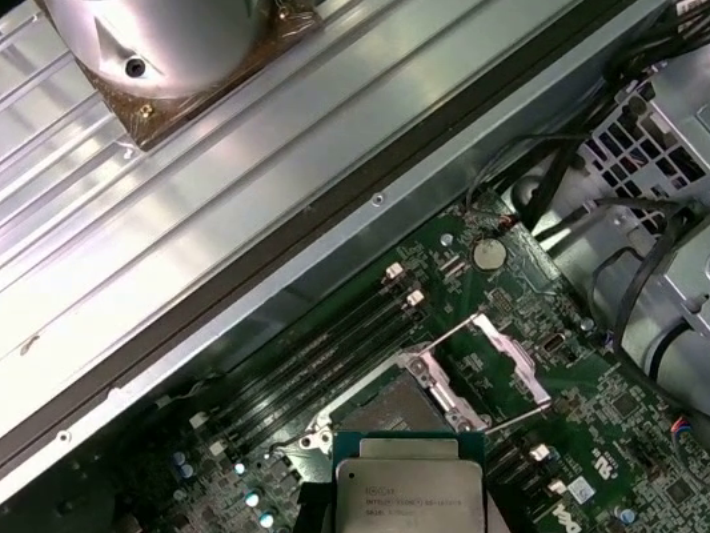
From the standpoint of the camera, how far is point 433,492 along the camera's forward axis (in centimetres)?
14.0

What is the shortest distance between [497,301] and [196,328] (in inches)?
7.98

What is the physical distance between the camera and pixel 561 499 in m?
0.301

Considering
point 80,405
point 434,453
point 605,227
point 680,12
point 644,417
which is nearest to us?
point 434,453

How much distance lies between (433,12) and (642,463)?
331 mm

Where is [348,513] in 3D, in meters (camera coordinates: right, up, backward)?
(-0.002, -0.067, -0.141)

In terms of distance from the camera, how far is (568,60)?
191mm

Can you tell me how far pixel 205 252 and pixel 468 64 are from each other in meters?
0.228

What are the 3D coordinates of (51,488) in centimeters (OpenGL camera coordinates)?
(-13.9, -10.2, -24.1)

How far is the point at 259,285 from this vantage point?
0.610ft

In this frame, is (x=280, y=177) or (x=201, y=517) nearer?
(x=201, y=517)

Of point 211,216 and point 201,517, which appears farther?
point 211,216

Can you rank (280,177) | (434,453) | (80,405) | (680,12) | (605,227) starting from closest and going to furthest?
1. (434,453)
2. (80,405)
3. (680,12)
4. (605,227)
5. (280,177)

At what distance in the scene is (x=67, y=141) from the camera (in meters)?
0.390

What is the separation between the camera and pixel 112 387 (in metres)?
0.184

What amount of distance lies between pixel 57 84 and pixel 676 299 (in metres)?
0.432

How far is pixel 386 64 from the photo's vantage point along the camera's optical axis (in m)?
0.377

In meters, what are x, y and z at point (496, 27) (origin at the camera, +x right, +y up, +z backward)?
(0.101, 0.171, -0.376)

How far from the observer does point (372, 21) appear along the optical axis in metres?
0.383

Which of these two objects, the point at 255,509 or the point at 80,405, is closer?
the point at 80,405

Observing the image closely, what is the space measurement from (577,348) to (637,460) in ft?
0.246

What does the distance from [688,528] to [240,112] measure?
1.293 ft

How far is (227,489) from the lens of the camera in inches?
12.65
